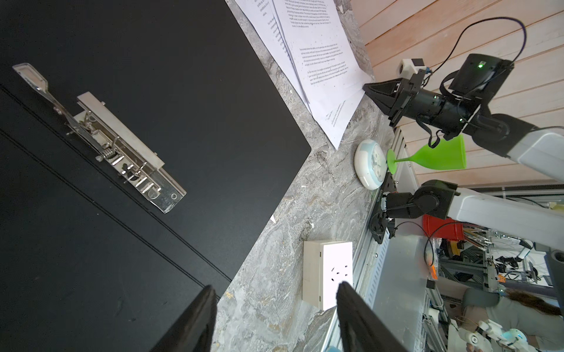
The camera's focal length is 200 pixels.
<question>With depth held fixed, what translation aligns the gripper with the silver metal clip in centimetres? Round it. Number only. Positive means right and down.</question>
<answer>-14, -5</answer>
<question>Along the approach axis, how far is the silver metal clip ahead of the jaws in centimetres? Round it. Number only.</question>
<answer>10</answer>
